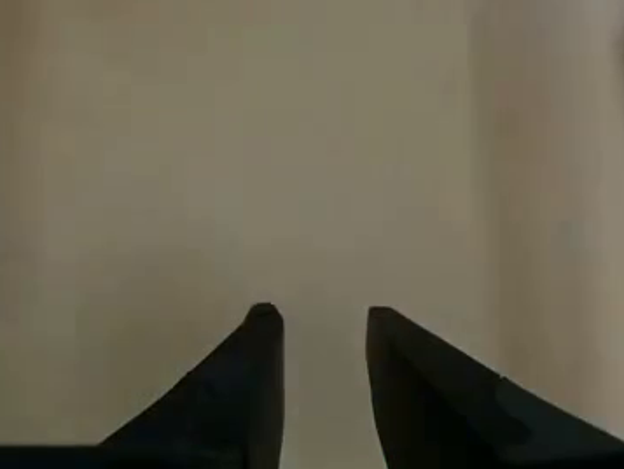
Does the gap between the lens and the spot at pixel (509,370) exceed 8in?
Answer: no
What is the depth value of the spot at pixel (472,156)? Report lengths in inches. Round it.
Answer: 6in
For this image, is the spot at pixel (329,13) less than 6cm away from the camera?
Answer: no
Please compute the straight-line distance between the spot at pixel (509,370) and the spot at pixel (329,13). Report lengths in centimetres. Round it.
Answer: 10cm
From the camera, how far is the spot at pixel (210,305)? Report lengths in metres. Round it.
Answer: 0.12m
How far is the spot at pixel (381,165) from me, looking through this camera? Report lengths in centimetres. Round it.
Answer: 14cm
